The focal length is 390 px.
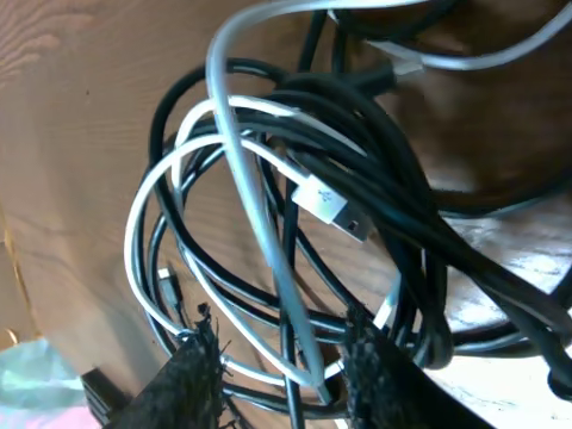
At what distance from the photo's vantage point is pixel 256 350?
0.23 m

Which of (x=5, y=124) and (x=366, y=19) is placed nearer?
(x=366, y=19)

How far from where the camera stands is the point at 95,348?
1.592ft

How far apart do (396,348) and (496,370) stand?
8.2cm

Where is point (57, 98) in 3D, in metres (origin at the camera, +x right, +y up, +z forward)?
(-0.214, 0.109, 0.350)

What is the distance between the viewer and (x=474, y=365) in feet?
0.44

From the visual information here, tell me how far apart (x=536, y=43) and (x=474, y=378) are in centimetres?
10.6

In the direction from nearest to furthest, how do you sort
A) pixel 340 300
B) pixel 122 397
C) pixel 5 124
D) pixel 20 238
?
pixel 340 300 → pixel 122 397 → pixel 5 124 → pixel 20 238

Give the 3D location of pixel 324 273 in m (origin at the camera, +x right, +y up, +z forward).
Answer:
(0.016, -0.025, 0.163)

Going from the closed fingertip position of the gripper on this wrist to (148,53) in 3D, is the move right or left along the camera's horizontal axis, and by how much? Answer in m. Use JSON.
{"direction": "left", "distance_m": 0.077}

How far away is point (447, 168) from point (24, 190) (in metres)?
0.60

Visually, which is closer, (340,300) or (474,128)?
(474,128)

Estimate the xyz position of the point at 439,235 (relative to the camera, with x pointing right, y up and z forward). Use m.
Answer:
(0.035, -0.005, 0.089)

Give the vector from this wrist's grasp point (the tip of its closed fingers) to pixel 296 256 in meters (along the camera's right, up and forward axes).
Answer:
(0.009, 0.015, 0.085)

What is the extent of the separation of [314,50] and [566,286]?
0.360 feet

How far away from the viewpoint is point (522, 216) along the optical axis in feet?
0.37

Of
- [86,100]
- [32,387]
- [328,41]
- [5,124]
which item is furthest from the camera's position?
[32,387]

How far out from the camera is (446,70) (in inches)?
4.57

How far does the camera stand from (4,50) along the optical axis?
434 millimetres

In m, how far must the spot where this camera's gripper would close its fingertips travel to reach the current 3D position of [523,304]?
0.06

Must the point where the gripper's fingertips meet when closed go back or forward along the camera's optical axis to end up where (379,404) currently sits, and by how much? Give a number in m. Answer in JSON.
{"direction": "back", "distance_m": 0.031}

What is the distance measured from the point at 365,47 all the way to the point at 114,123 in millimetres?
213

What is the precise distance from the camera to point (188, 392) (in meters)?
0.07

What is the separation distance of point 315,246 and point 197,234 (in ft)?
0.31

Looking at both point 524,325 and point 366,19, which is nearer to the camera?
point 524,325

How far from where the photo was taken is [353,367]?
0.08 meters

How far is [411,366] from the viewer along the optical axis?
0.214 ft
